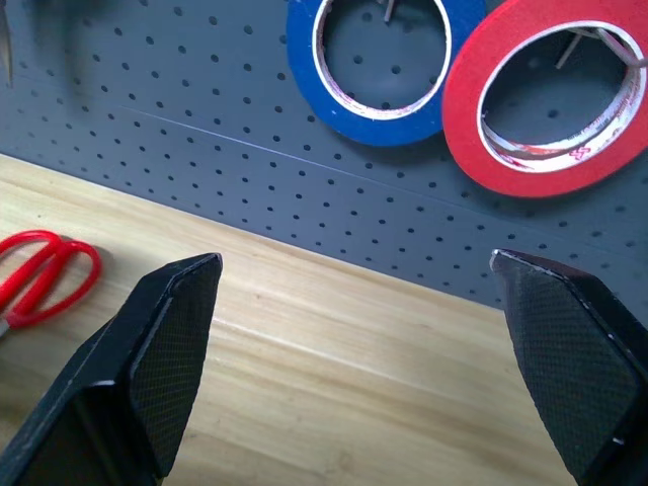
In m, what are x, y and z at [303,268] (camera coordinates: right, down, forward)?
(-0.012, 0.024, 0.360)

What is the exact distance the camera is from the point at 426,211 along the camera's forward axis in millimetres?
313

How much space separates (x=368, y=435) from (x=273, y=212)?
0.20m

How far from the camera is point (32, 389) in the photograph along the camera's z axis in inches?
10.27

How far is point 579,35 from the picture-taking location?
19.7 centimetres

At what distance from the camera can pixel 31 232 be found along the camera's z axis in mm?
338

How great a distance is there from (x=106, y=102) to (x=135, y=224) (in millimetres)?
107

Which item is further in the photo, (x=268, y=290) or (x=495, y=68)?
(x=268, y=290)

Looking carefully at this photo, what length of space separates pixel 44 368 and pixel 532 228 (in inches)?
14.35

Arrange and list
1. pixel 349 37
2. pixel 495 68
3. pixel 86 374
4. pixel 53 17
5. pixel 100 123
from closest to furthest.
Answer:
1. pixel 86 374
2. pixel 495 68
3. pixel 349 37
4. pixel 53 17
5. pixel 100 123

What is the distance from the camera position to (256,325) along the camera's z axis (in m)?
0.31

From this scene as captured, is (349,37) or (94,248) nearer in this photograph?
(349,37)

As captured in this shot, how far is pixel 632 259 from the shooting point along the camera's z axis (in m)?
0.29

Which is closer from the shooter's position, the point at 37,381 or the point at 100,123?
the point at 37,381

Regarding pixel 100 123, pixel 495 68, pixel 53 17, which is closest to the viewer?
pixel 495 68

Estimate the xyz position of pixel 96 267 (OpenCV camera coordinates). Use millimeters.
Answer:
(-181, 21, 324)

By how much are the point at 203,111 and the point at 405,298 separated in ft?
0.75

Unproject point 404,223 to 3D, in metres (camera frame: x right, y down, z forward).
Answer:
(0.072, -0.016, 0.327)

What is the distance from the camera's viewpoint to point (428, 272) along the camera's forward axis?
0.36m

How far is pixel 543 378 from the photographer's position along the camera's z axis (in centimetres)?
8.0

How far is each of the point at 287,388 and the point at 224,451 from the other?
2.24 inches

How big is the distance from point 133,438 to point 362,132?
0.22 meters

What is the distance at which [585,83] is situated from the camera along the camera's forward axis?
0.22 m
